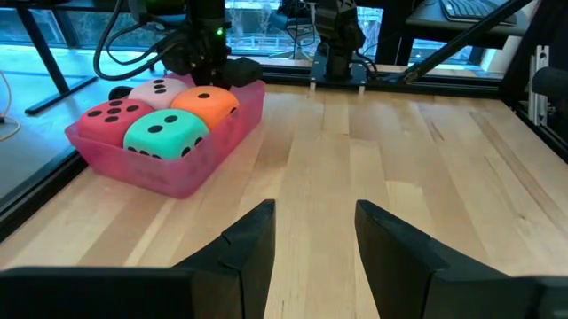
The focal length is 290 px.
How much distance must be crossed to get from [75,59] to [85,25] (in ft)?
1.23

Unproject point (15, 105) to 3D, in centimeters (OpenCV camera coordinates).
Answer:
(-215.9, -45.5, 226.6)

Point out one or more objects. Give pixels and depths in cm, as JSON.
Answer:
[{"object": "tray", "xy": [192, 168], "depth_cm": 35.6}]

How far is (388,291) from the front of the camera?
78 millimetres

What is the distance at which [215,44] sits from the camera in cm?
43.2

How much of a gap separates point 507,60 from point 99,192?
2.614ft

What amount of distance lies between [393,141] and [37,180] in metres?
0.51

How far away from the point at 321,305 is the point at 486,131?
43.7 centimetres

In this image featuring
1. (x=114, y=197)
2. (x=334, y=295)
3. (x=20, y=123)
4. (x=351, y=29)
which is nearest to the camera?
(x=334, y=295)

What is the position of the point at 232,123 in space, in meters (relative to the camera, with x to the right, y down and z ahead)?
(-0.079, -0.057, 0.424)

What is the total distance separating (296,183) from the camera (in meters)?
0.39

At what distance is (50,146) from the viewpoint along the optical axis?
6.096ft

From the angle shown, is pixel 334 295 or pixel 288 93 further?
pixel 288 93

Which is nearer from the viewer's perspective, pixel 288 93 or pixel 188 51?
pixel 188 51

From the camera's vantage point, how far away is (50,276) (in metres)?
0.04

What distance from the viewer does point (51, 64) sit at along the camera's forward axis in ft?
7.65

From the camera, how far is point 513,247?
0.32 metres

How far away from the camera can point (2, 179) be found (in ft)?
5.30
